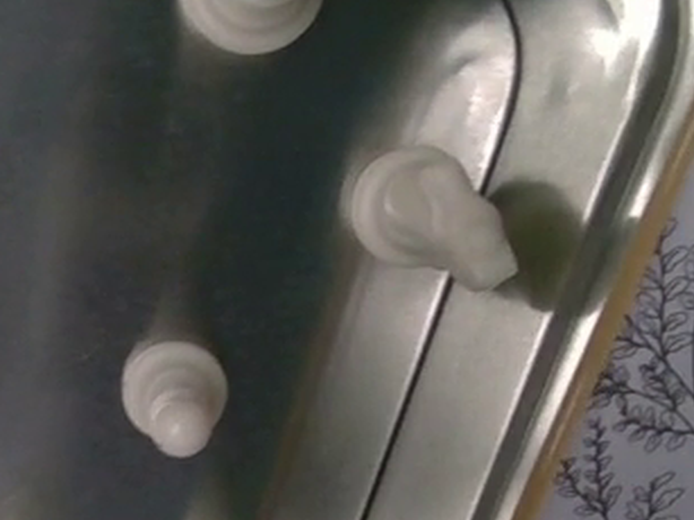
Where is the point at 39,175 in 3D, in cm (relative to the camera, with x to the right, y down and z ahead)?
(-4.6, -1.3, 14.1)

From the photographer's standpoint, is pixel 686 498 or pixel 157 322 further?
pixel 686 498

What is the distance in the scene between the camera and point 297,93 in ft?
0.485

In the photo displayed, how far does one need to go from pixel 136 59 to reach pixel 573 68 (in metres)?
0.060

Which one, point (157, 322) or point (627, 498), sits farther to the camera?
point (627, 498)

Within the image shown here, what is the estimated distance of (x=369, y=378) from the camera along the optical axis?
15.8cm

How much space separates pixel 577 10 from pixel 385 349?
5.4 cm

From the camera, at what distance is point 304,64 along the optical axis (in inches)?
5.81

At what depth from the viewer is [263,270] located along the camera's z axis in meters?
0.151

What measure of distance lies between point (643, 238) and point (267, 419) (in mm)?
65

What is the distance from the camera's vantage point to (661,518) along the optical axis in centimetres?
17.9

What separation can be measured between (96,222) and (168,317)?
18 mm

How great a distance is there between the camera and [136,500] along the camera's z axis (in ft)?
0.497

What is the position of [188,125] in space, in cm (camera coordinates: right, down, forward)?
(-2.4, -2.0, 14.5)

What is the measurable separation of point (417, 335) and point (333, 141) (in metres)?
0.033

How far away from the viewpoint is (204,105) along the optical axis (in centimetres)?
14.5

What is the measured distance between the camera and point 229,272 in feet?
0.491

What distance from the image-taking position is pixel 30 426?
5.74 inches

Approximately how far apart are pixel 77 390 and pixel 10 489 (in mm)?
20

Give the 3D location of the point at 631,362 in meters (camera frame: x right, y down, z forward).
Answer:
(0.045, 0.018, 0.173)

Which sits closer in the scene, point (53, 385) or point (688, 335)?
point (53, 385)
